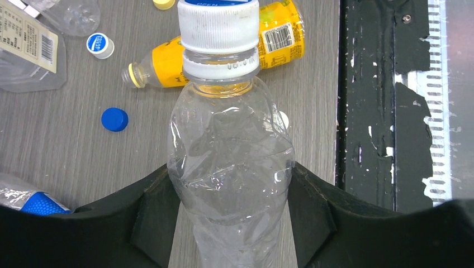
The distance between the lens and the yellow bottle at <157, 72> is 27.2 cm.
Along the camera's viewing axis, the plain blue cap at <114, 119> is 30.1 cm out.
Width-wise, the plain blue cap at <114, 119> comes in at 3.1 cm.
